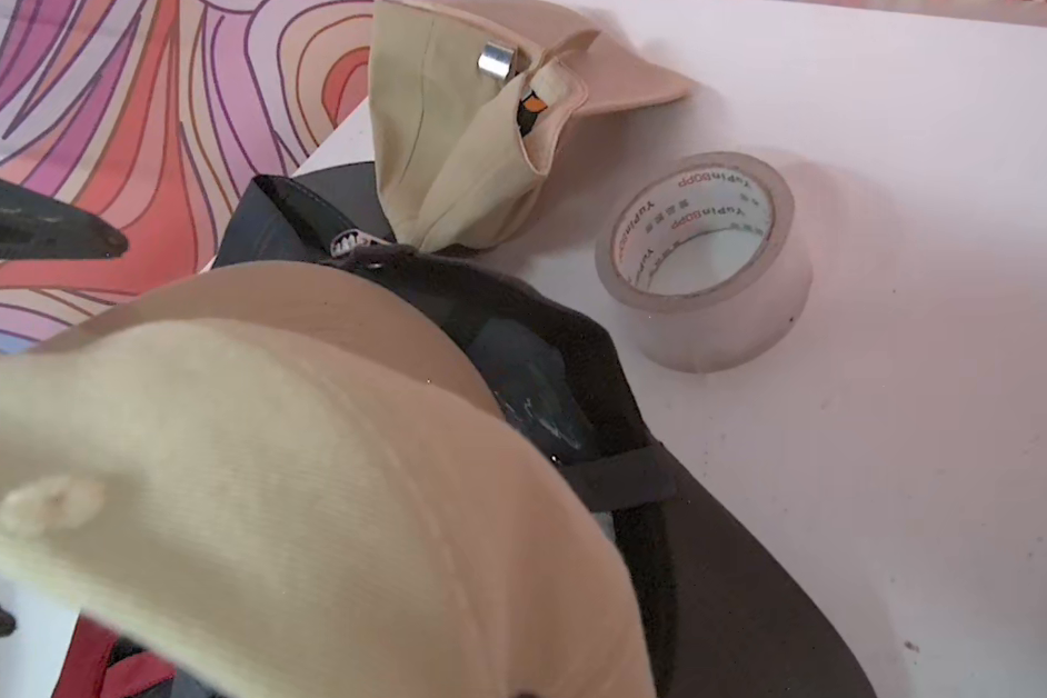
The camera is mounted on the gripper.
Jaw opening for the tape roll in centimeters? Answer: 8.9 centimeters
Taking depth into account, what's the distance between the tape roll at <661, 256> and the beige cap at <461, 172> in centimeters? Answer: 12.2 centimeters
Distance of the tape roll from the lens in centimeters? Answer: 42.5 centimeters
